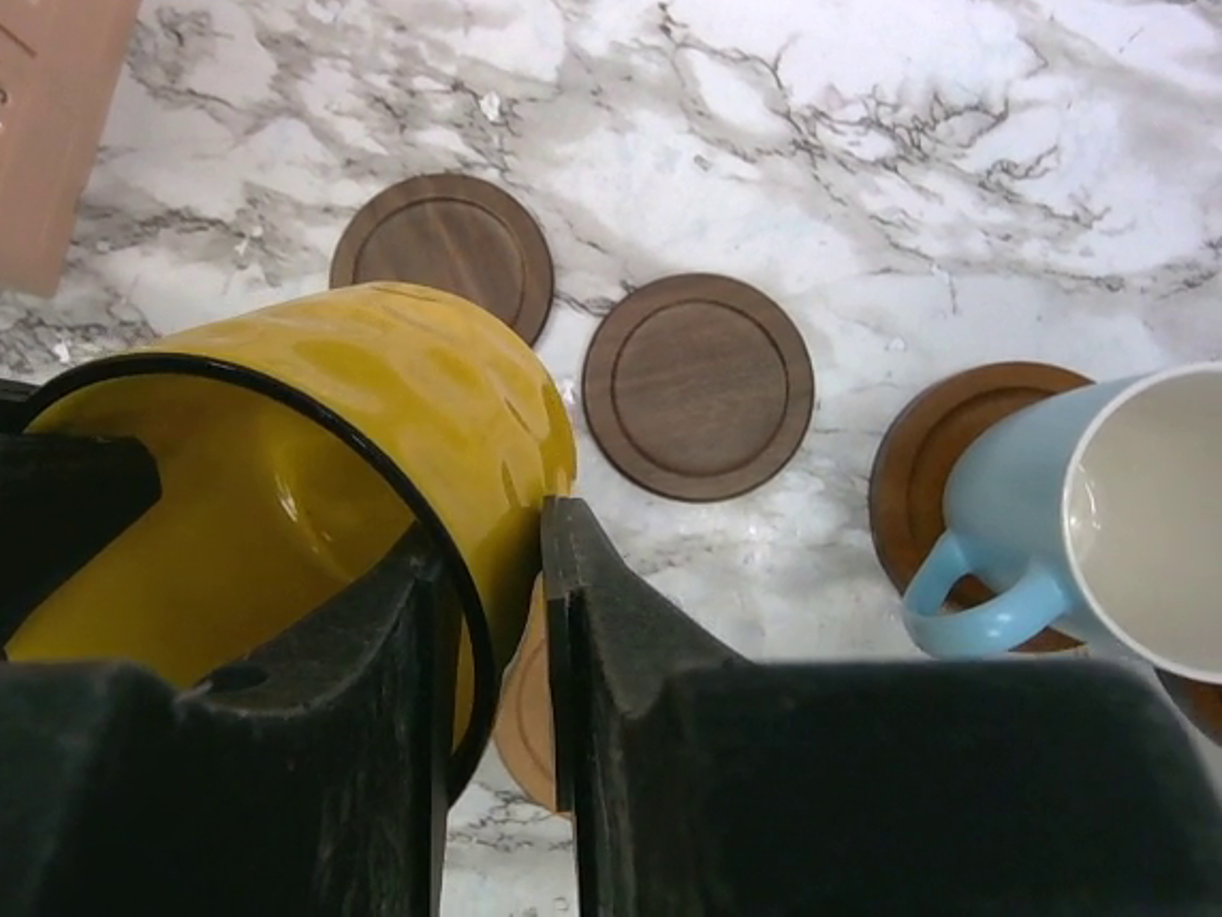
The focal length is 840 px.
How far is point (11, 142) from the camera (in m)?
0.308
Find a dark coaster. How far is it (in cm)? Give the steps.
Pixel: (697, 381)
Edge pixels: (584, 387), (812, 387)
Size in pixels = 812 - 584 = 228 px
Physical size ≈ 8.9 cm
Distance = focal length * physical size / size in pixels = 840 * 8.9 / 228 = 32.8 cm
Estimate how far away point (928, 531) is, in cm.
31.6
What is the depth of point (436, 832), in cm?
9.3
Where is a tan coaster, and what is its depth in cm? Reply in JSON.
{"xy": [945, 420], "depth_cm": 31.8}
